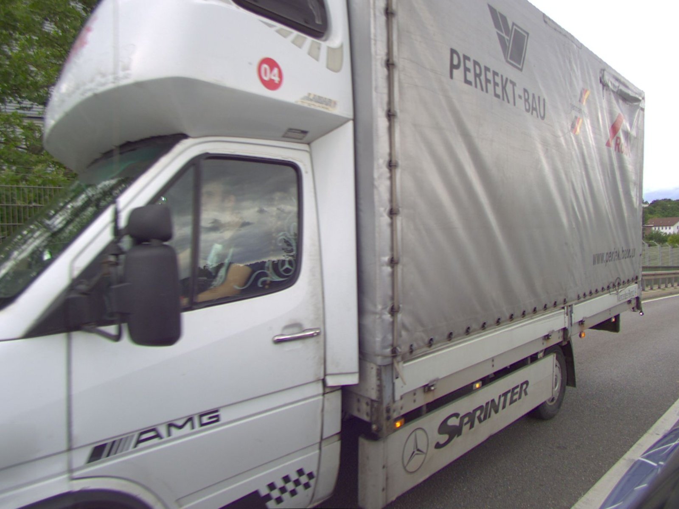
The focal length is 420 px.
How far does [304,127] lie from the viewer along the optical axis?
1843 mm

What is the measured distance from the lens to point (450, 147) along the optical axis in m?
2.11

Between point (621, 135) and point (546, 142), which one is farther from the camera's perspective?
point (621, 135)

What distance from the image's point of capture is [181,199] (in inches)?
63.0

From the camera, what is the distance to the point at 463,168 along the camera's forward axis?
2.30 meters

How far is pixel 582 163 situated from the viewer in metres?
3.67

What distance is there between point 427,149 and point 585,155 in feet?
7.80

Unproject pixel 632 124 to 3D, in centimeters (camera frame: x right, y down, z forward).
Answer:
(317, -135, 476)

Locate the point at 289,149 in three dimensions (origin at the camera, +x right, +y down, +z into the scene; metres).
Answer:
(-0.23, -0.46, 1.90)

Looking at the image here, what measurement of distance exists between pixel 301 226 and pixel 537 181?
177 centimetres

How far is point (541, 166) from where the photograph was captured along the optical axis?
119 inches

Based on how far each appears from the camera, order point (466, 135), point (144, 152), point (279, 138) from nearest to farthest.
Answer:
point (279, 138), point (144, 152), point (466, 135)

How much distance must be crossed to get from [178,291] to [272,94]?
222 cm

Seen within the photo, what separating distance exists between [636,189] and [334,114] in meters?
4.72

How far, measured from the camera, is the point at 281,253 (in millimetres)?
2067

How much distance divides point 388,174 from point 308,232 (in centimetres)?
53

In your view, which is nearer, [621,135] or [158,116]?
[158,116]

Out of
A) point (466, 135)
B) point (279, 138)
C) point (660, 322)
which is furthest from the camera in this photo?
point (660, 322)

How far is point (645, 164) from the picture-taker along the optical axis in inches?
206

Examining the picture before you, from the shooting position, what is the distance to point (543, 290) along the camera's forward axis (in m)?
3.19

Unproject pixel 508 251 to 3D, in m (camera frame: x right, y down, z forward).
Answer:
(1.08, -0.02, 2.77)

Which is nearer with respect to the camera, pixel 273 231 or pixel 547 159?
pixel 273 231

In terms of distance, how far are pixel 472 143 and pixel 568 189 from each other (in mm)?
1497
